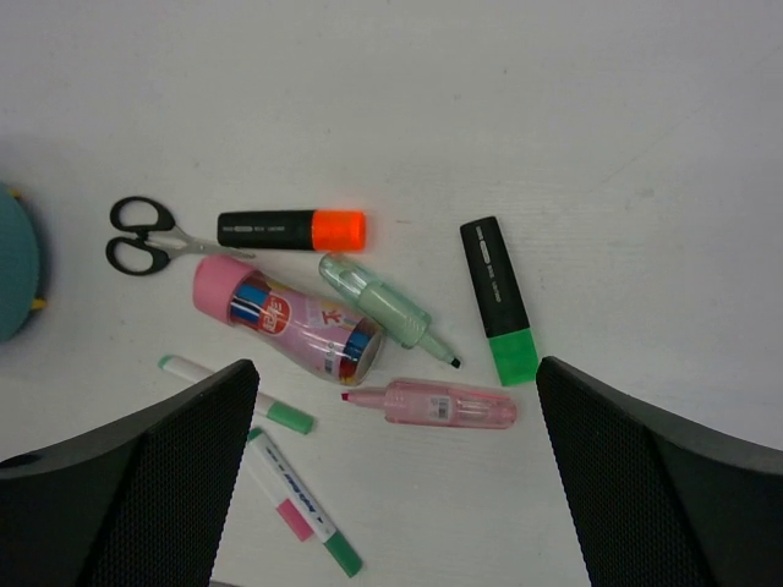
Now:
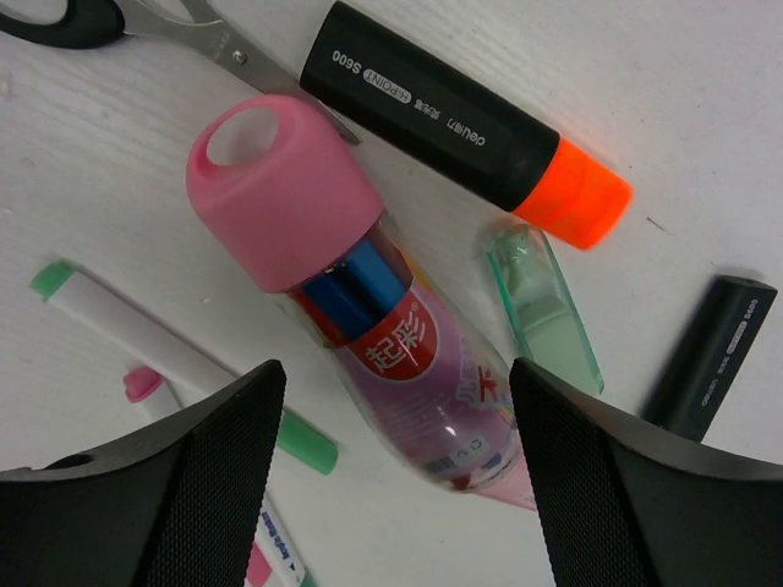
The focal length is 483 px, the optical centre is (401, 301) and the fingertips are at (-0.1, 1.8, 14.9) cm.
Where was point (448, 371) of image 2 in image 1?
[299, 317]
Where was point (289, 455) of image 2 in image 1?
[275, 423]
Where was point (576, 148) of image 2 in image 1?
[323, 211]
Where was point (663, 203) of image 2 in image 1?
[400, 210]
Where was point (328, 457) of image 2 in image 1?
[303, 421]
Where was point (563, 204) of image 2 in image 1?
[329, 236]
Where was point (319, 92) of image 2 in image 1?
[228, 244]
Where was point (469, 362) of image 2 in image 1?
[314, 311]
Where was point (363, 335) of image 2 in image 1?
[258, 320]
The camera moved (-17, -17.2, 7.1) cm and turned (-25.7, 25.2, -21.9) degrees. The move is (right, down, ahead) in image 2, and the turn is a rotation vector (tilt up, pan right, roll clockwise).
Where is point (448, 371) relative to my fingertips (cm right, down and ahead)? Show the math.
In image 1: (299, 317)
Lens distortion: small
Without the rotation = (299, 317) rotated by (25.7, -25.2, 21.9) degrees = (58, -45)
Shift in y = -45 - 371 = -416 px
Pixels from centre = -45 - 301 = -346 px
Depth = (focal length * move down - pixels from centre * move ahead) / shift = (483 * (-17.2) - (-346) * 7.1) / (-416) = (-8307.6 - (-2456.6)) / (-416) = -5851 / (-416) = 14.1 cm
Right of the camera = (x - centre x) * depth / focal length = (448 - 401) * 14.1 / 483 = 1.4 cm
Down from the camera = (y - centre y) * depth / focal length = (371 - 301) * 14.1 / 483 = 2.0 cm
From the fingertips = (right, down, depth) - fingertips = (1.4, 2.0, 14.1) - (-0.1, 1.8, 14.9) = (1.5, 0.2, -0.8) cm
Between the fingers? yes
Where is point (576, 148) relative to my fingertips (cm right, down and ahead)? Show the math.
In image 1: (323, 211)
Lens distortion: small
Without the rotation = (323, 211) rotated by (25.7, -25.2, 21.9) degrees = (134, -192)
Shift in x = 134 - 576 = -442 px
Pixels from centre = 134 - 401 = -267 px
Depth = (focal length * move right - pixels from centre * move ahead) / shift = (483 * (-17) - (-267) * 7.1) / (-442) = (-8211 - (-1895.7)) / (-442) = -6315.3 / (-442) = 14.3 cm
Right of the camera = (x - centre x) * depth / focal length = (576 - 401) * 14.3 / 483 = 5.2 cm
Down from the camera = (y - centre y) * depth / focal length = (148 - 301) * 14.3 / 483 = -4.5 cm
From the fingertips = (right, down, depth) - fingertips = (5.2, -4.5, 14.3) - (-0.1, 1.8, 14.9) = (5.3, -6.3, -0.6) cm
Between the fingers? no
